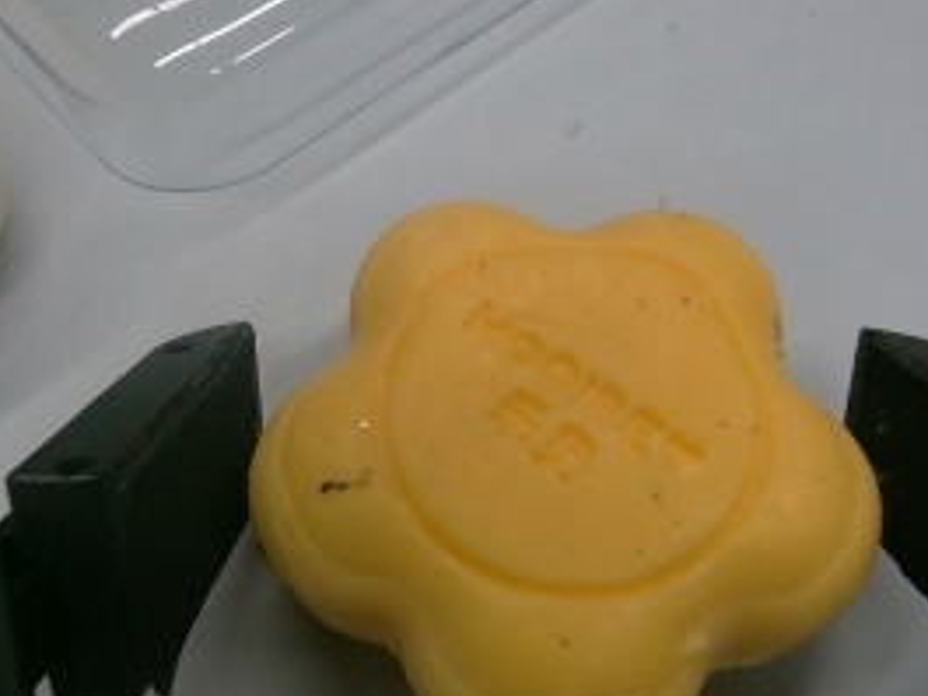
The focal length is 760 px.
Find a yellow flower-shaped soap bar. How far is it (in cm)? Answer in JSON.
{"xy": [565, 498], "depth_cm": 7.0}
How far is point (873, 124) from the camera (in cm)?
14.2
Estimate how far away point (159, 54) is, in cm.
14.9
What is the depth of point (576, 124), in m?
0.14
